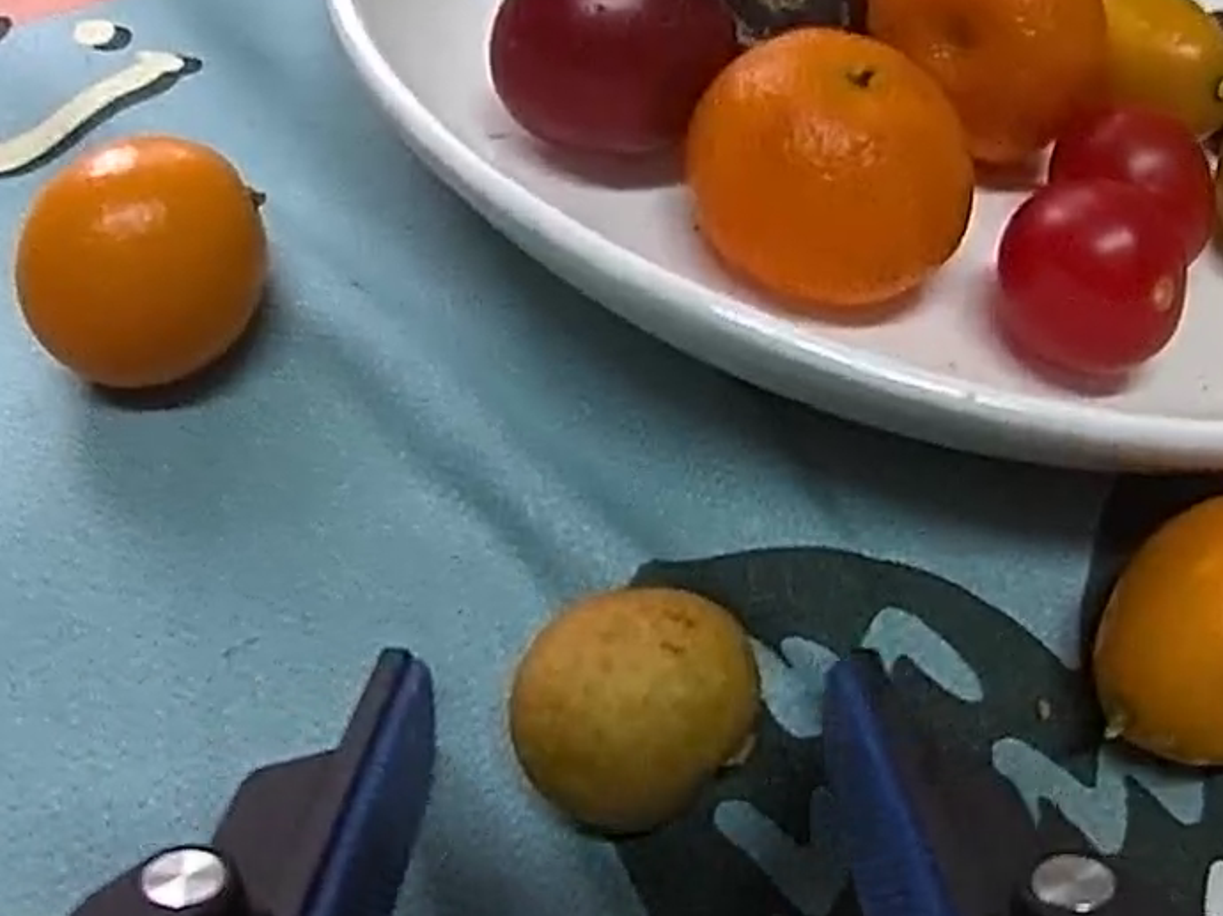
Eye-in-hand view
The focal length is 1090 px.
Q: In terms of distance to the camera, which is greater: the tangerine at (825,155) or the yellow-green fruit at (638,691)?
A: The tangerine.
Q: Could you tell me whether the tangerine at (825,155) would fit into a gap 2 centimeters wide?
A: No.
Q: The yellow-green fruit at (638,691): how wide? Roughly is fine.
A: Approx. 3 centimeters.
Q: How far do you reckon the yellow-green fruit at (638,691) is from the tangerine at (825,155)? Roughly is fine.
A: Approx. 8 centimeters.
